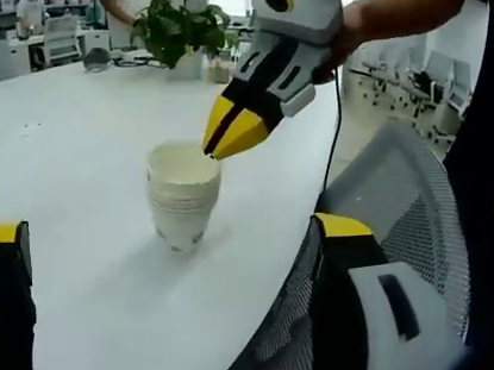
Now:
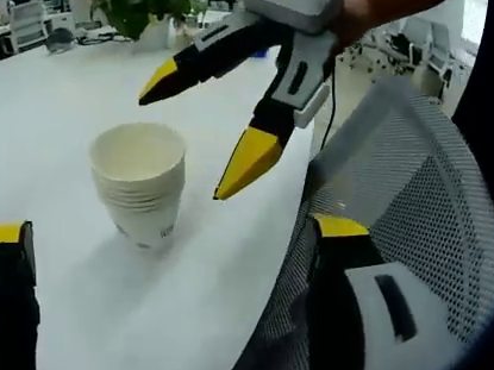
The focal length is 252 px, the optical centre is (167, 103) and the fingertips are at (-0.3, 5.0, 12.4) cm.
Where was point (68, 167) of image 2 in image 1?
[102, 181]
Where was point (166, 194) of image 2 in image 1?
[200, 206]
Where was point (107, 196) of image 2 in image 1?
[153, 200]
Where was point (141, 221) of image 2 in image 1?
[177, 226]
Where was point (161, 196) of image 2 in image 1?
[196, 207]
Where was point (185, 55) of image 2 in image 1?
[230, 90]
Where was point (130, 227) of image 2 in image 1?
[168, 231]
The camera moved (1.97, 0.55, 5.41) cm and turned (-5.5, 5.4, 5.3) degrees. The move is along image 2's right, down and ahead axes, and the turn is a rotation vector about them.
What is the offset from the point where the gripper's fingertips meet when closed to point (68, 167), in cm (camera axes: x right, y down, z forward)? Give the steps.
Match in image 1: (102, 181)
Lens distortion: too large to triangulate
Depth by eye ≈ 33.9 cm
Right of the camera ≈ -14.4 cm
Down from the camera ≈ 9.2 cm
From the fingertips = (right, down, depth) - fingertips = (-14.4, 9.2, 33.9) - (-0.3, 5.0, 12.4) = (-14.1, 4.2, 21.5) cm
Would the fingertips close on that exact spot? no
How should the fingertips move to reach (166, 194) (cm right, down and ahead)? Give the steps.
Match in image 1: (200, 206)
Lens distortion: too large to triangulate
Depth by eye ≈ 17.5 cm
Right of the camera ≈ -0.1 cm
Down from the camera ≈ 6.6 cm
From the fingertips = (right, down, depth) - fingertips = (-0.1, 6.6, 17.5) - (-0.3, 5.0, 12.4) = (0.2, 1.6, 5.1) cm
Would the fingertips close on that exact spot? no
